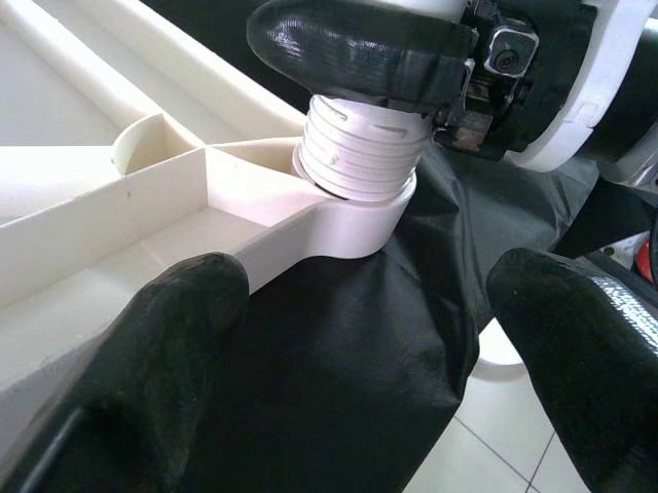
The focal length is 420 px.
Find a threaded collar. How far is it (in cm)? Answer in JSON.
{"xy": [356, 153], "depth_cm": 15.6}
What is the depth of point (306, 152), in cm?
17.3
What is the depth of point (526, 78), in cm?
10.7
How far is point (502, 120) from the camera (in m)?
0.118
